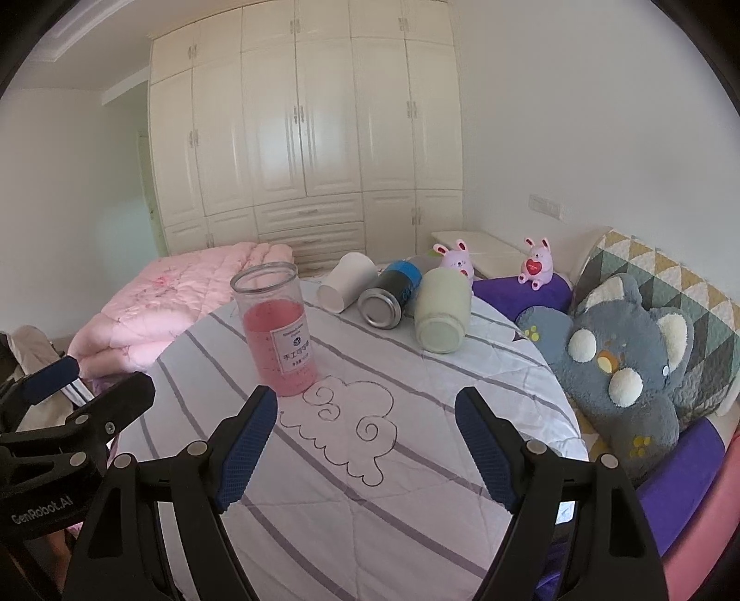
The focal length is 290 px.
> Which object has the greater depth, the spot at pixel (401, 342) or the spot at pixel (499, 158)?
spot at pixel (499, 158)
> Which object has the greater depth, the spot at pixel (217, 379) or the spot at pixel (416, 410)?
spot at pixel (217, 379)
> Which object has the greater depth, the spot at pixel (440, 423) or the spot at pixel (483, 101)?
spot at pixel (483, 101)
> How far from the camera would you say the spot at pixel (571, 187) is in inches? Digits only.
36.2
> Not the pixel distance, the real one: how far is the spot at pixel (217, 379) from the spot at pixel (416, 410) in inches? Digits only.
9.5
